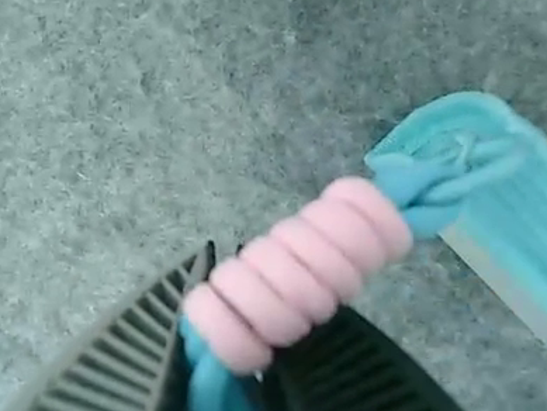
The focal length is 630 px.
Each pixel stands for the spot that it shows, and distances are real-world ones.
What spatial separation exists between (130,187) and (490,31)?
13.8 centimetres

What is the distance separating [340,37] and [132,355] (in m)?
0.154

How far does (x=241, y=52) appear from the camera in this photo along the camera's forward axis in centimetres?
22.4

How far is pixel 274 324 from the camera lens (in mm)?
96

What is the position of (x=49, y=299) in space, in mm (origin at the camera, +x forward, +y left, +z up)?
(242, 83, -35)

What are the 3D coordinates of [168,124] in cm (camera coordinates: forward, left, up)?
(22.9, 3.8, 2.9)

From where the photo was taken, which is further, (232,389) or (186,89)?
(186,89)

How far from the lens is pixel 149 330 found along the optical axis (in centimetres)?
10.3

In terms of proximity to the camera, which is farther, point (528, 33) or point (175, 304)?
point (528, 33)

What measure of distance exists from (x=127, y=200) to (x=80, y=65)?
0.051 metres

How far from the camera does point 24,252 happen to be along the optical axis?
0.241m

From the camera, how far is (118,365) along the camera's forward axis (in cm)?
9.5

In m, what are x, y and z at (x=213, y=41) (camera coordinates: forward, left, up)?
(0.224, 0.021, 0.058)

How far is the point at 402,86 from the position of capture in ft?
0.720

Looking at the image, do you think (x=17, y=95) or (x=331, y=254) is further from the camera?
(x=17, y=95)

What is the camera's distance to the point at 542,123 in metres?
0.215

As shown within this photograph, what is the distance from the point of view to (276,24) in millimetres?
222

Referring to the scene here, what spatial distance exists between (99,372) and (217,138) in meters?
0.143

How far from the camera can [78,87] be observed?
0.759ft

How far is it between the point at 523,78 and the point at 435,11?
1.49 inches
